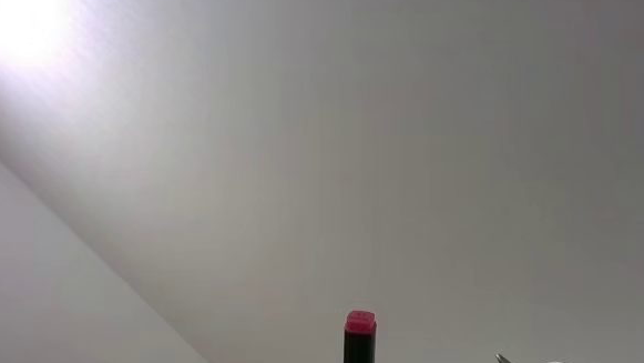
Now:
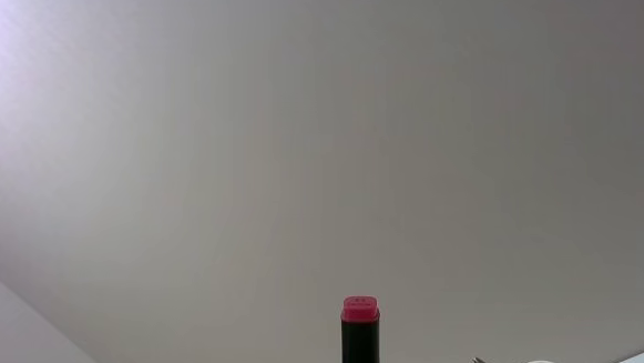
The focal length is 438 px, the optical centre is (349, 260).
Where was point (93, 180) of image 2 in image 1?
[170, 178]
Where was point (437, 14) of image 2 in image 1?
[466, 31]
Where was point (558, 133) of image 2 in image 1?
[587, 142]
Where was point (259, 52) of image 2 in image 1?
[306, 68]
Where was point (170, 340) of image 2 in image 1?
[235, 319]
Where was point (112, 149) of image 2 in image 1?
[185, 152]
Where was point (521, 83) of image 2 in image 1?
[549, 95]
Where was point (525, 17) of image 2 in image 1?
[552, 31]
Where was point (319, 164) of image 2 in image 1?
[362, 168]
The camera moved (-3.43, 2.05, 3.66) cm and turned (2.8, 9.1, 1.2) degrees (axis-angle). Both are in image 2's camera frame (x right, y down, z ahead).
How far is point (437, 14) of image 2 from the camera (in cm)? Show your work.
Match in image 1: (466, 31)
Lens distortion: small
Corrected for the turn = (466, 31) rotated by (-2.8, -9.1, -1.2) degrees = (388, 62)
Disparity in x = 388 − 437 = -49 px
Pixels from centre = 388 − 349 = 39 px
Depth = (focal length × move right − pixels from centre × move ahead) / disparity = (438 × (-3.43) − 39 × 3.66) / (-49) = (-1502.34 − 142.74) / (-49) = -1645.08 / (-49) = 33.6 cm
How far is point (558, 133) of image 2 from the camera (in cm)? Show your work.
Match in image 1: (587, 142)
Lens distortion: small
Corrected for the turn = (587, 142) rotated by (-2.8, -9.1, -1.2) degrees = (499, 168)
Disparity in x = 499 − 558 = -59 px
Pixels from centre = 499 − 349 = 150 px
Depth = (focal length × move right − pixels from centre × move ahead) / disparity = (438 × (-3.43) − 150 × 3.66) / (-59) = (-1502.34 − 549) / (-59) = -2051.34 / (-59) = 34.8 cm
